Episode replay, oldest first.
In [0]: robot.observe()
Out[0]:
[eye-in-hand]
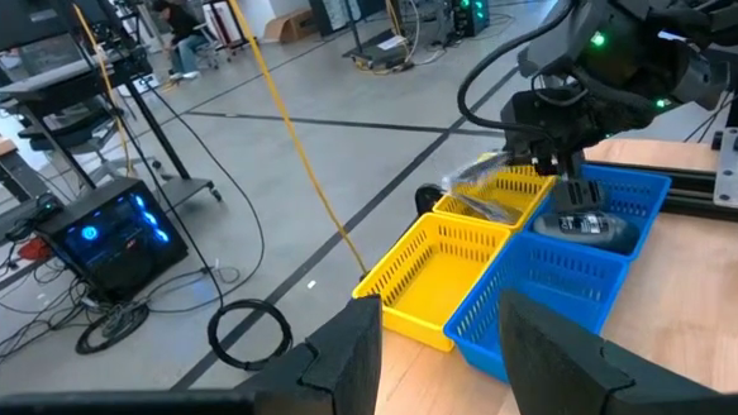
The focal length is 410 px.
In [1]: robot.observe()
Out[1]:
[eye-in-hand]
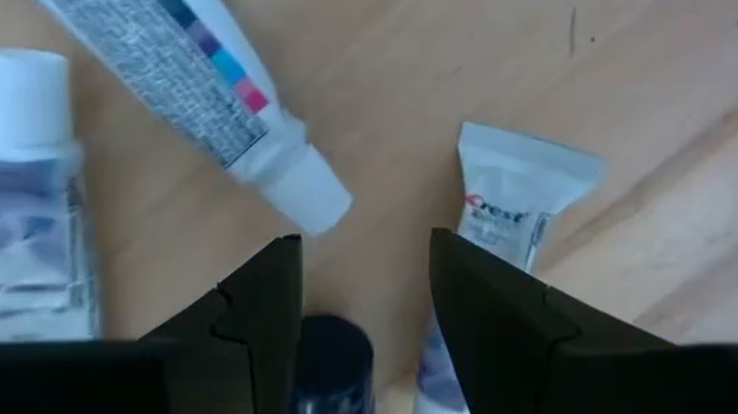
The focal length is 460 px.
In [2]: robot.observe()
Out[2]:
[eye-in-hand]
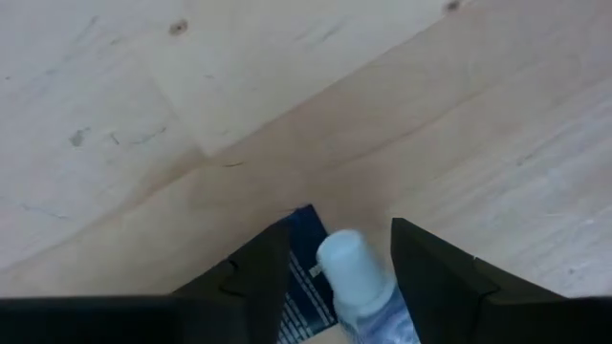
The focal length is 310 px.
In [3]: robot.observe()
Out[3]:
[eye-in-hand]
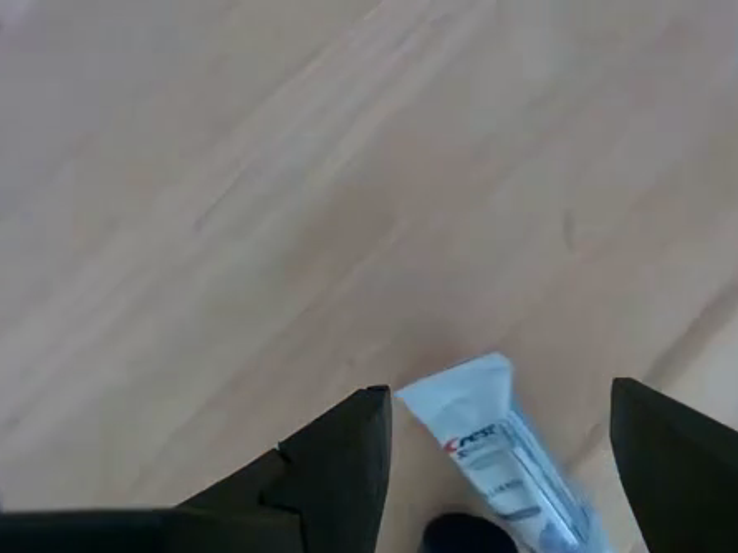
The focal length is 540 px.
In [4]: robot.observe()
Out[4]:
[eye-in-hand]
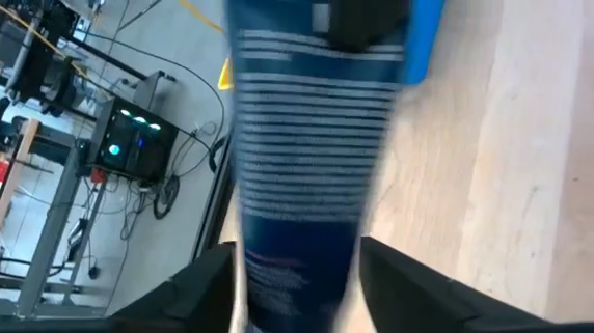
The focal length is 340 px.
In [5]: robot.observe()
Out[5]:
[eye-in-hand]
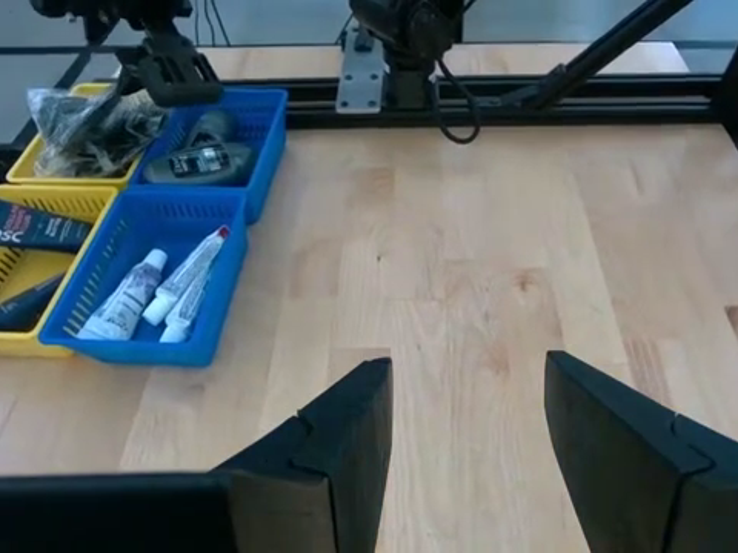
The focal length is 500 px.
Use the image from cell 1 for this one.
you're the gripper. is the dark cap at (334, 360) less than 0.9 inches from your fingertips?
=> Nope
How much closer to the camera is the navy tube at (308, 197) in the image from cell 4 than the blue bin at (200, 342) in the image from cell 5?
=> 10.9 inches
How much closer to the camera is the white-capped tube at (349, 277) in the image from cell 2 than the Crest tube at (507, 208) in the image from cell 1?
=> 1.1 inches
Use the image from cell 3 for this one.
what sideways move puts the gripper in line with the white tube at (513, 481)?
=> Right by 0.3 inches
